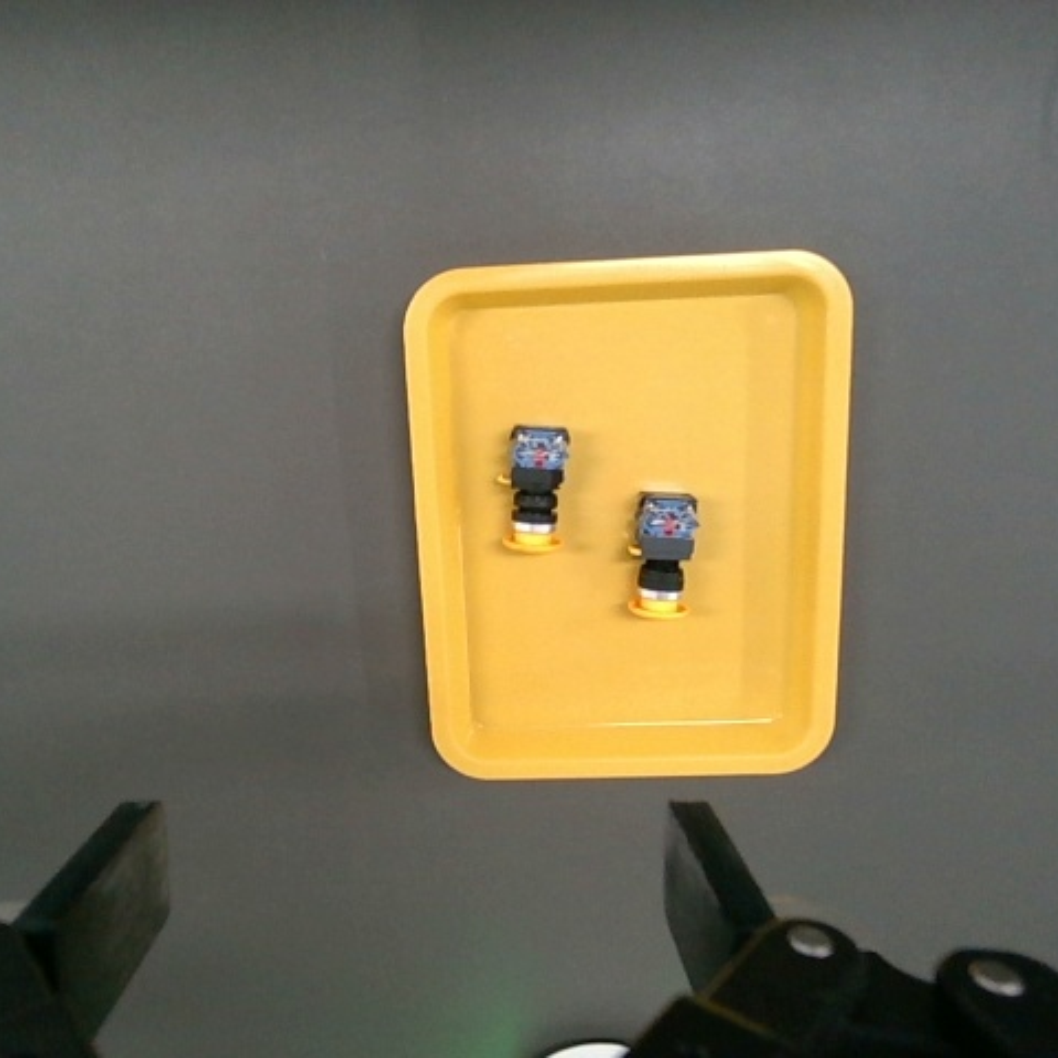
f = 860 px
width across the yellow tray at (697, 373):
263 mm
